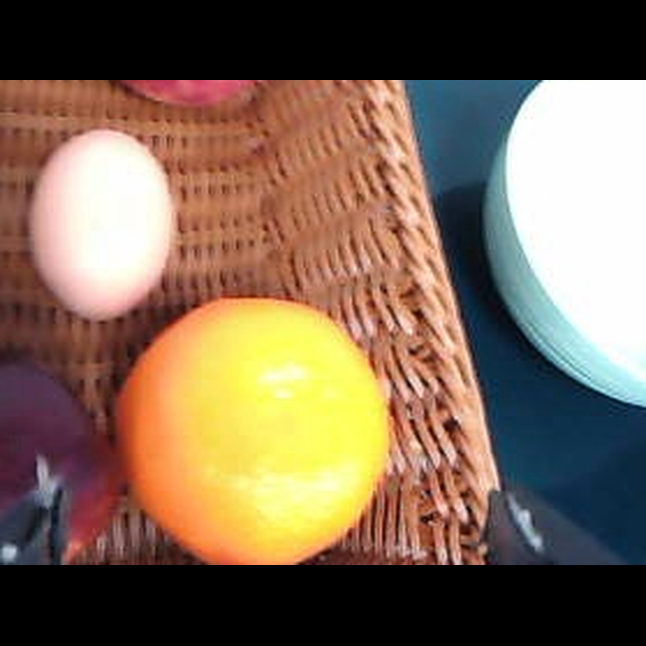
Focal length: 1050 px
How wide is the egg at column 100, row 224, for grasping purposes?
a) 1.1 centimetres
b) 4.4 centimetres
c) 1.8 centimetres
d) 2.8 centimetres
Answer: b
